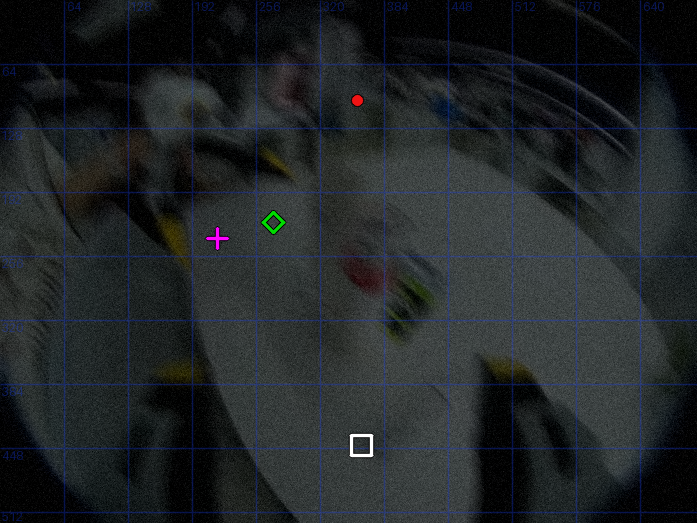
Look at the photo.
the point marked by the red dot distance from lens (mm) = 2813
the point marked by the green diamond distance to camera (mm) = 418
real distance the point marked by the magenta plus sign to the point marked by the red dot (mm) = 3408
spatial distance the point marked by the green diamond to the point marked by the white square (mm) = 383
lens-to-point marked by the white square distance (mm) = 170
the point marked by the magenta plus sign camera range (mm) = 380
